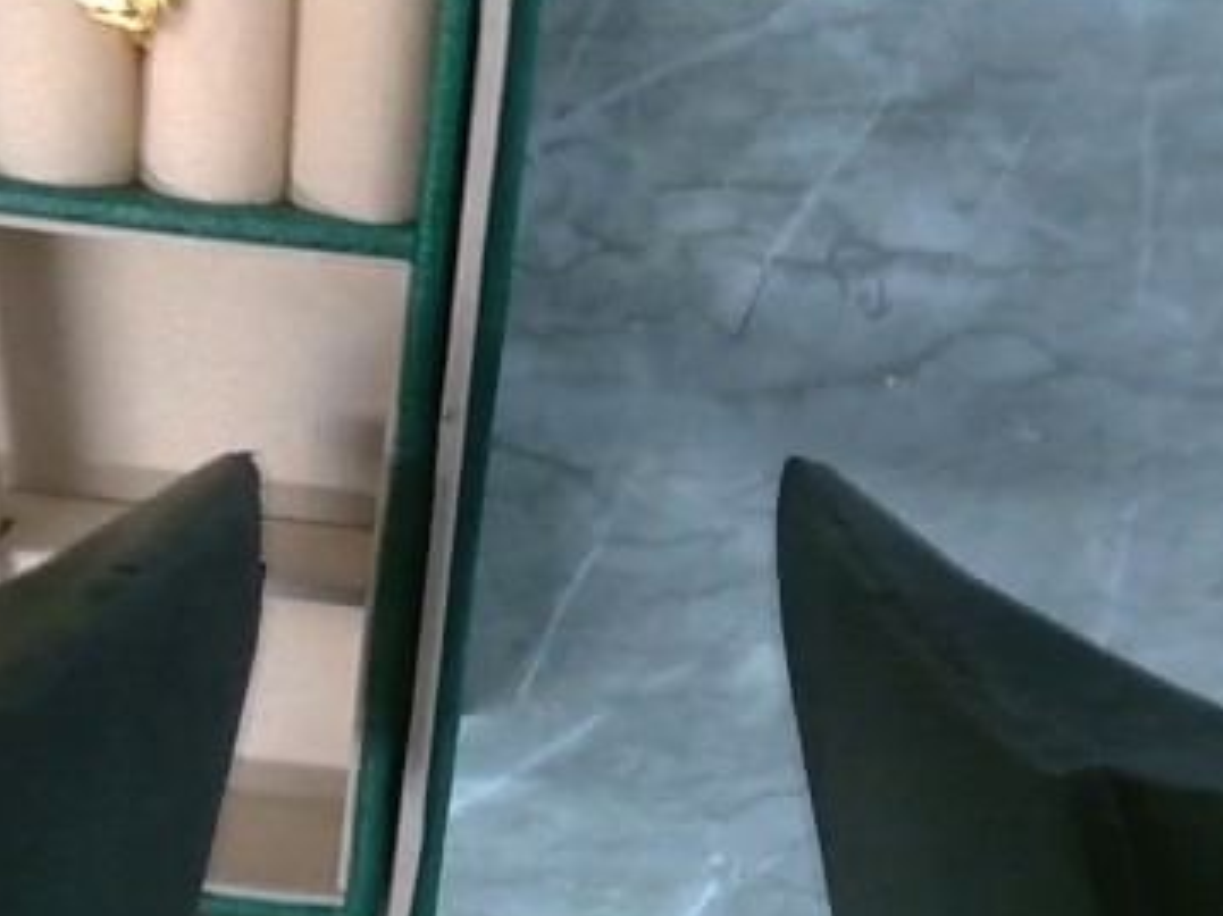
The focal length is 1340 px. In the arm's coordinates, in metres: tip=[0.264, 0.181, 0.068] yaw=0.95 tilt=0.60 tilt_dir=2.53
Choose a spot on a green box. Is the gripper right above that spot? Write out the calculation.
Green box: at (461, 250)
Going straight down, the gripper lands at: (535, 342)
Error right in the image ≈ -0.005 m
Error up in the image ≈ 0.028 m
Image right, in the arm's axes = (cos(yaw), sin(yaw)) = (cos(0.95), sin(0.95)) = (0.582, 0.813)
Image up, in the arm's axes = (-sin(yaw), cos(yaw)) = (-0.813, 0.582)
Move = error right × image right + error up × image up = -0.005 × (0.582, 0.813) + 0.028 × (-0.813, 0.582) = (-0.026, 0.012) m
New position = tip + move = (0.264, 0.181) + (-0.026, 0.012) = (0.238, 0.193) m
Length of the move = √((-0.026)² + 0.012²) = 0.029 m
Lined up (within 0.02 m)? 0.029 ≥ 0.02, so no
